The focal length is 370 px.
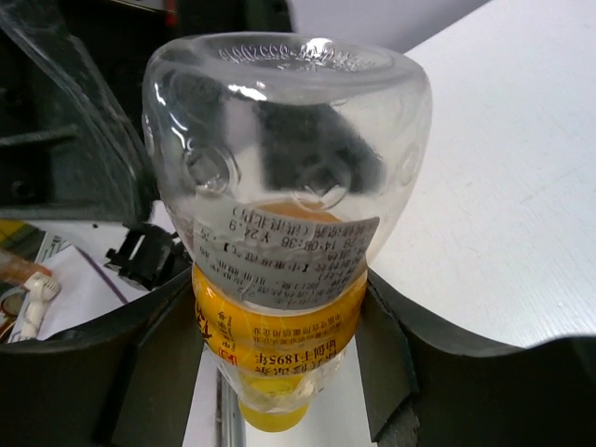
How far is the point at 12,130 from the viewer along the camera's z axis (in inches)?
4.60

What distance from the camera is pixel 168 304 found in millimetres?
99

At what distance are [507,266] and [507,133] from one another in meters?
0.181

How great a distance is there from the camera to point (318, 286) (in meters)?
0.090

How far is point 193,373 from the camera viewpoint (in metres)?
0.122

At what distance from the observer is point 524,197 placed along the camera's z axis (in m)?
0.389

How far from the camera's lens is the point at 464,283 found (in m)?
0.375

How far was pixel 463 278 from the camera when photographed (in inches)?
14.87

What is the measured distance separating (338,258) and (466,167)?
42.1cm

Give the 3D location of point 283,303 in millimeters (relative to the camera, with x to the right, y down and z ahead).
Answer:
(-4, 18, 91)

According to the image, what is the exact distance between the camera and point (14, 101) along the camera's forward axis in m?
0.118

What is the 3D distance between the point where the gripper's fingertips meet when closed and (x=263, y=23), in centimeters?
11.9

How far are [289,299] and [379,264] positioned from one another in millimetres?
362

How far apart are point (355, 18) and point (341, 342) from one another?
25.43 inches

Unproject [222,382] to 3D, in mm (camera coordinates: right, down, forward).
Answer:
(-97, 195, 463)

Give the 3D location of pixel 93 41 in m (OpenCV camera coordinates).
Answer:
(-0.084, -0.077, 0.148)

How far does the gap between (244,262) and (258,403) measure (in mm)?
68

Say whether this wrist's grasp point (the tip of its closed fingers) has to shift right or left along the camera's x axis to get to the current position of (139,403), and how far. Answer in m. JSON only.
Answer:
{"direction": "left", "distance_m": 0.029}

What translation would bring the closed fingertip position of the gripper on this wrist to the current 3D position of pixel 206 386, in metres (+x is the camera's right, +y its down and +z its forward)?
(-0.112, 0.186, 0.317)

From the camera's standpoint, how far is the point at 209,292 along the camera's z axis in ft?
0.324

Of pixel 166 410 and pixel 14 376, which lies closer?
pixel 14 376

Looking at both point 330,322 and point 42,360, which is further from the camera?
point 330,322

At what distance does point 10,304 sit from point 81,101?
148.8 cm

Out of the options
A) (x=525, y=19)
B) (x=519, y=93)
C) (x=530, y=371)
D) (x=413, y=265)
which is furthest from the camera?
(x=525, y=19)

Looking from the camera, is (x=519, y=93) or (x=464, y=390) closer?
(x=464, y=390)

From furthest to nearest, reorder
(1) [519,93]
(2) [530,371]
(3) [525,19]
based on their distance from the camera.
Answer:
1. (3) [525,19]
2. (1) [519,93]
3. (2) [530,371]

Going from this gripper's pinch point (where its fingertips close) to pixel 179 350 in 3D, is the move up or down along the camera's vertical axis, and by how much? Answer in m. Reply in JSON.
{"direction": "down", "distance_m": 0.019}
